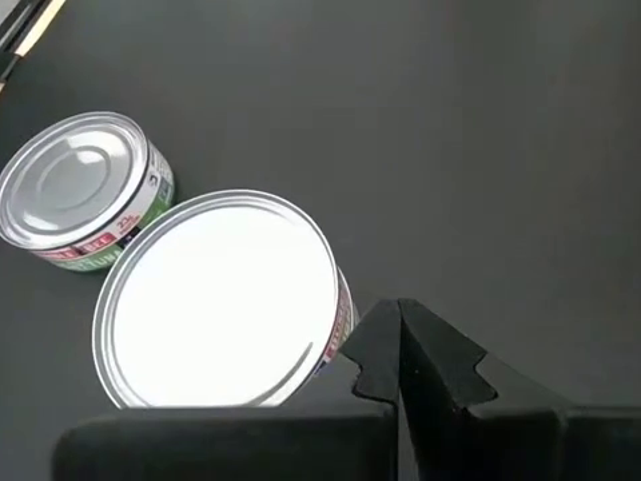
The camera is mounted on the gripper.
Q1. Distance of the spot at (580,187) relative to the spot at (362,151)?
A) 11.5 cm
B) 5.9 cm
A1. A

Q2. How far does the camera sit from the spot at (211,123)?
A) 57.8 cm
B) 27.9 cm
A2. B

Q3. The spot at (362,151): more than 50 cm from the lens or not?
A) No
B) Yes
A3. A

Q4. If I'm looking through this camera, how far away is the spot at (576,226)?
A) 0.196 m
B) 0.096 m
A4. A

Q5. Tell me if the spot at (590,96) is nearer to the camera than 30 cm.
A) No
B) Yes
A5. B

